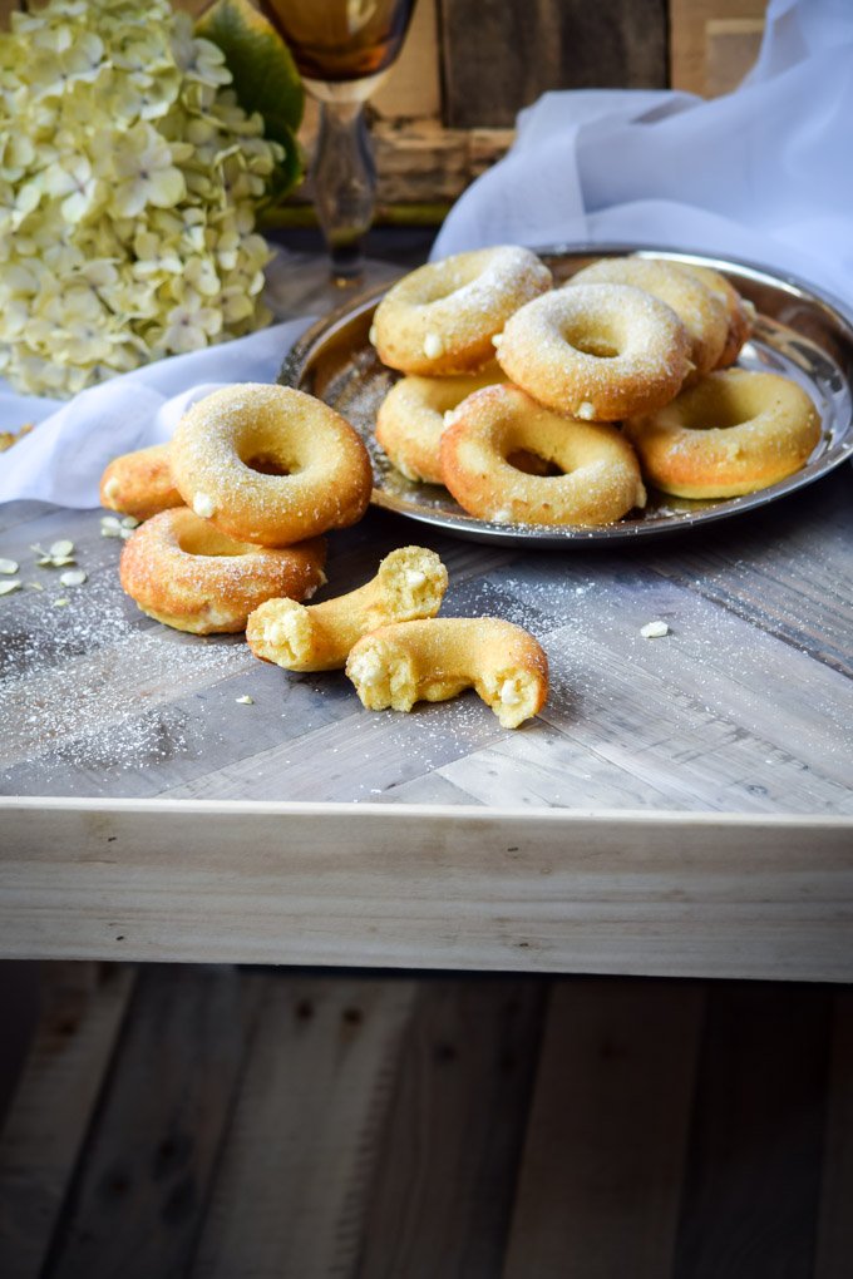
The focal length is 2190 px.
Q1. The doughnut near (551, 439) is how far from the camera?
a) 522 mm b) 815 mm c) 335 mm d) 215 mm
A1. b)

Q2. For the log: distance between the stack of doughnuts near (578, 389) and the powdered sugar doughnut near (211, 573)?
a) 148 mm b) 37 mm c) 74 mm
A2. a)

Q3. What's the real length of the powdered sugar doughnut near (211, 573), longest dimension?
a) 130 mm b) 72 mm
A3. b)

